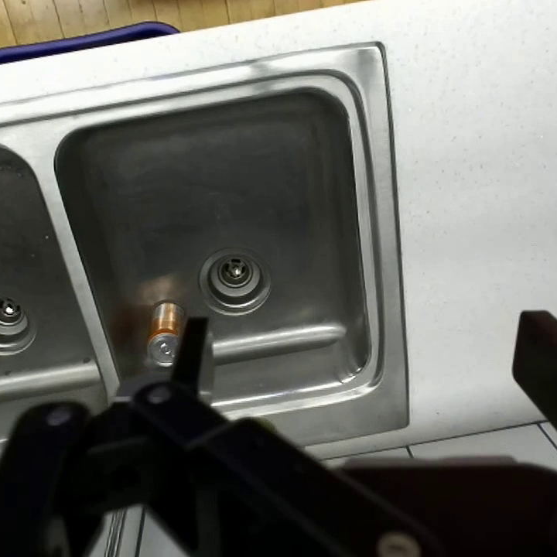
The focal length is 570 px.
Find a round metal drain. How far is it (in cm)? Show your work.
Pixel: (233, 273)
Edges: (219, 251), (249, 311)
Size in the image = √((249 - 219)² + (311 - 251)²) = 67 px
Actual size ≈ 10.9 cm
Distance = focal length · actual size / size in the image = 570 · 10.9 / 67 = 92.7 cm
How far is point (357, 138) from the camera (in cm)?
68.3
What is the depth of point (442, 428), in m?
0.860
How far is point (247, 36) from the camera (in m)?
0.616
